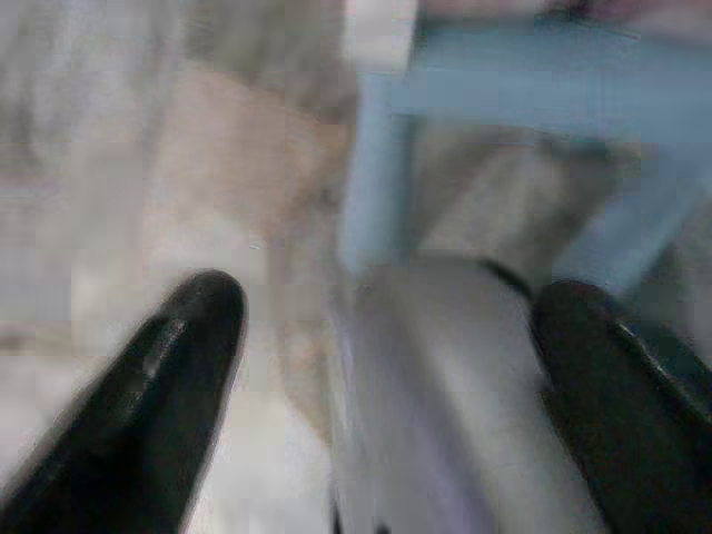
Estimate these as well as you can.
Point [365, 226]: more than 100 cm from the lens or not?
No.
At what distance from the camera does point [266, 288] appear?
57.2 cm.
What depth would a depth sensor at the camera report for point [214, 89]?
75.3 cm.
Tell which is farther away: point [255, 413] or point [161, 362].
Point [255, 413].
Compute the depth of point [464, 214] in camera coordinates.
63.9 cm.
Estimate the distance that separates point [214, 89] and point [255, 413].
54.3 cm.
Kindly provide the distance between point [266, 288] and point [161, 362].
51.6 cm.
